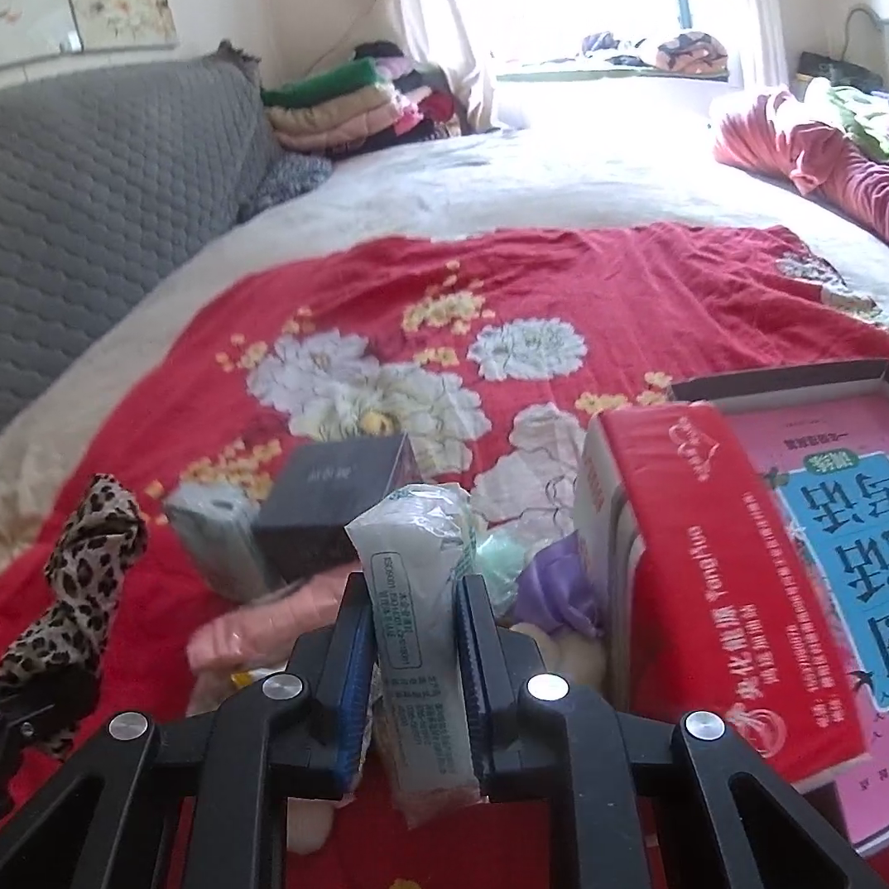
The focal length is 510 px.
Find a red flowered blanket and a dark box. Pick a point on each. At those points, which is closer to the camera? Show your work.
Red flowered blanket: at (487, 347), depth ≈ 45.0 cm
Dark box: at (327, 485), depth ≈ 26.7 cm
Compare the depths: 26.7 < 45.0
Closer to the camera: dark box
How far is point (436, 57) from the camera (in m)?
1.958
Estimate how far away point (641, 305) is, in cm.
45.4
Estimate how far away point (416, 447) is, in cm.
36.6
